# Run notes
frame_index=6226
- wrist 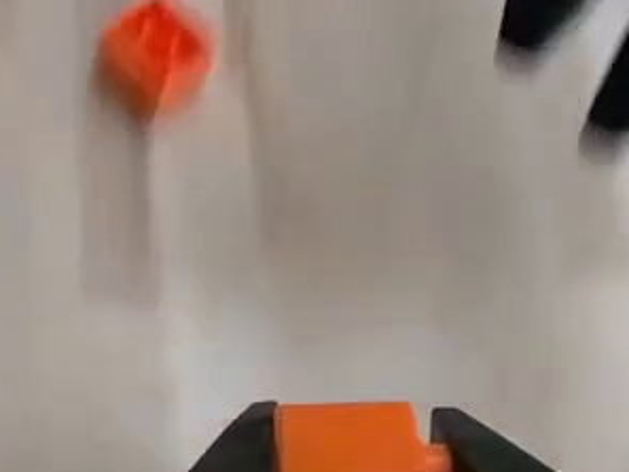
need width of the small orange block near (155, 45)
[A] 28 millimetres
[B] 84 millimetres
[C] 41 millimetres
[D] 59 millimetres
C
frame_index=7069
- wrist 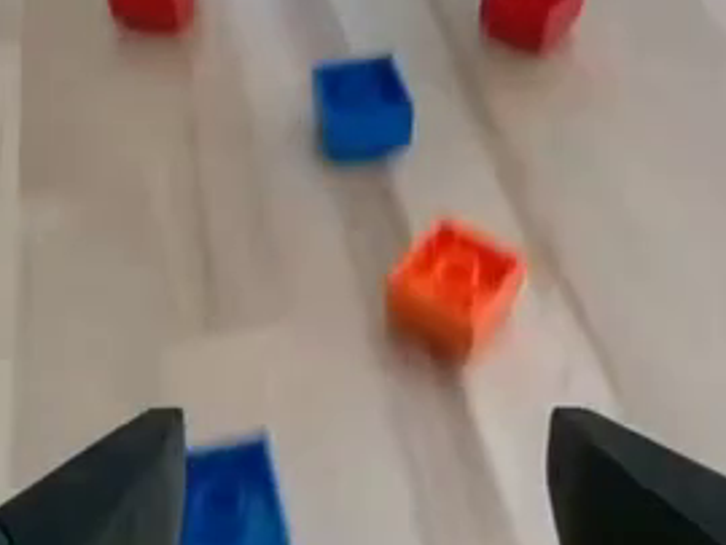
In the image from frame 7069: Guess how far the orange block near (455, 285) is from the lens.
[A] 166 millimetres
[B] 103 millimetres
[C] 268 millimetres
C
